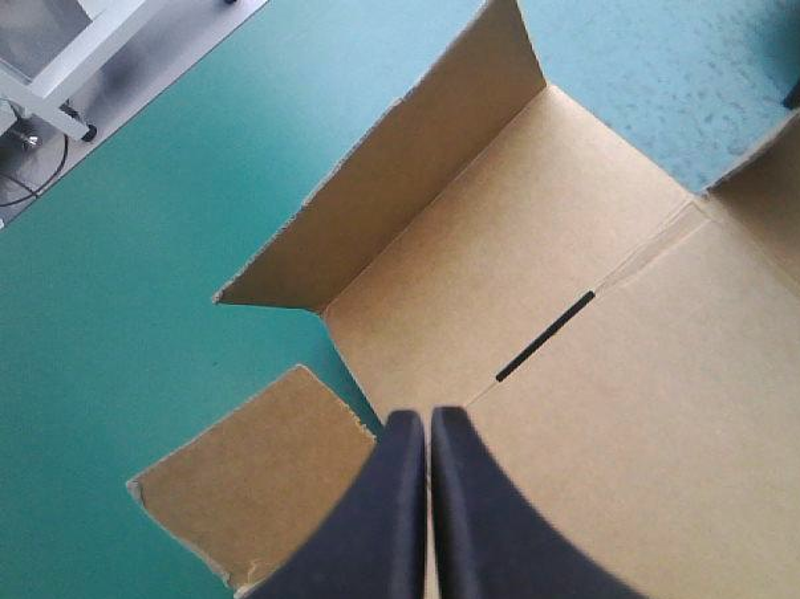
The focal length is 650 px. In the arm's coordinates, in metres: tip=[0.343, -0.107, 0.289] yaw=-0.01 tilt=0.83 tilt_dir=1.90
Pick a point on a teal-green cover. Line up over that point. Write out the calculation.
Teal-green cover: pixel (146, 278)
Spot straight below the gripper: (587, 521)
Offset right in the image: about -0.276 m
Offset up in the image: about 0.171 m
Image right, in the arm's axes = (cos(yaw), sin(yaw)) = (cos(-0.01), sin(-0.01)) = (1.000, -0.010)
Image up, in the arm's axes = (-sin(yaw), cos(yaw)) = (0.010, 1.000)
Move = offset right * image right + offset up * image up = -0.276 * (1.000, -0.010) + 0.171 * (0.010, 1.000) = (-0.274, 0.174) m
Goal = tip + move = (0.343, -0.107) + (-0.274, 0.174) = (0.069, 0.067) m
Length of the move = sqrt((-0.274)^2 + 0.174^2) = 0.325 m
Lined up to begin with (within 0.02 m)? 0.325 >= 0.02, so no
